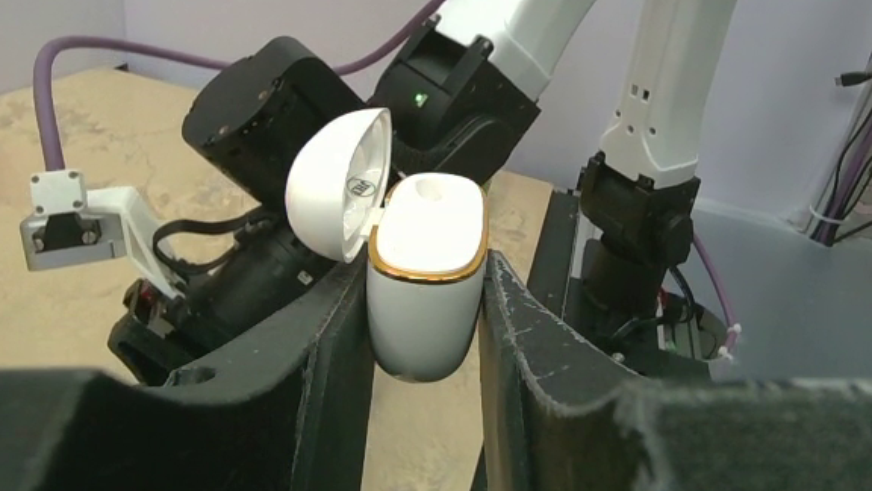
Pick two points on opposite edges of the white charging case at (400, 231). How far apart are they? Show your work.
Actual span ≈ 5.3 cm
Edges: (332, 123), (470, 340)
Span in pixels = √((470 − 332)² + (340 − 123)²) = 257 px
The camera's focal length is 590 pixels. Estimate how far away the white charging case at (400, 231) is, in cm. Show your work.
Distance from the camera = focal length × actual span / span in pixels = 590 × 5.3 / 257 = 12.2 cm
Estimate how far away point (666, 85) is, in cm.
41.1
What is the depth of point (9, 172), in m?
0.59
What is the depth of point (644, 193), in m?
0.45
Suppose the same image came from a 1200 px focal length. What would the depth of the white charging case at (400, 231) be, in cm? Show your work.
Distance from the camera = focal length × actual span / span in pixels = 1200 × 5.3 / 257 = 24.7 cm
